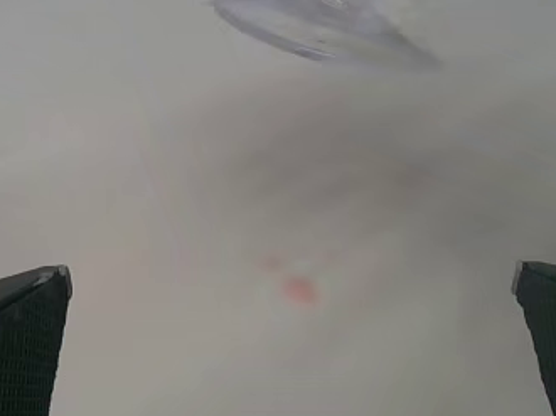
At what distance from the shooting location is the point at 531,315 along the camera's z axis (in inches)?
4.03

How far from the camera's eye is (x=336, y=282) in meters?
0.24

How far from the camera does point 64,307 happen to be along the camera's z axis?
0.10m

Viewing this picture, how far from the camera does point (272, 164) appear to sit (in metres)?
0.29

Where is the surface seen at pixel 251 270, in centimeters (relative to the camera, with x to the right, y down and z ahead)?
(-0.9, 2.3, 24.1)

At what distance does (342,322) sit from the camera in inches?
8.86

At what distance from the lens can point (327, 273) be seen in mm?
242

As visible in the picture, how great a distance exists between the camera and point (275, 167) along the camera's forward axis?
0.939 ft

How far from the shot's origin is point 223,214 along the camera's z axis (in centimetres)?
26.2

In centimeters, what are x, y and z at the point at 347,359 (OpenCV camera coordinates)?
(2.2, 4.9, 21.3)

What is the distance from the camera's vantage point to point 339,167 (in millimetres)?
289
